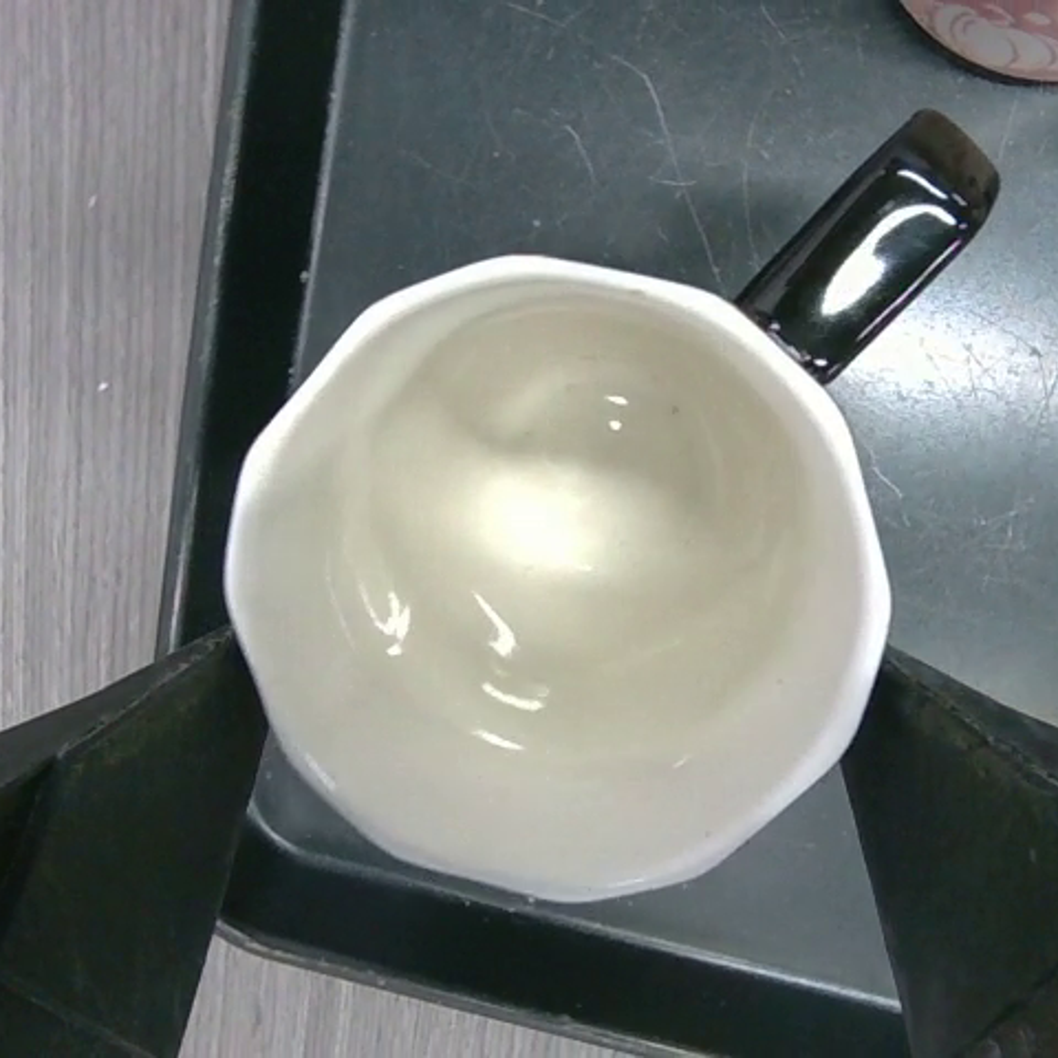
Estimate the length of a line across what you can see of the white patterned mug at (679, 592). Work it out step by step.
True size ≈ 7.2 cm
Edges: (569, 264), (758, 828)
Apparent size = √((758 − 569)² + (828 − 264)²) = 595 px
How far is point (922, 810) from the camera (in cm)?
11.2
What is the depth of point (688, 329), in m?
0.114
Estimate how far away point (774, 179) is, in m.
0.210
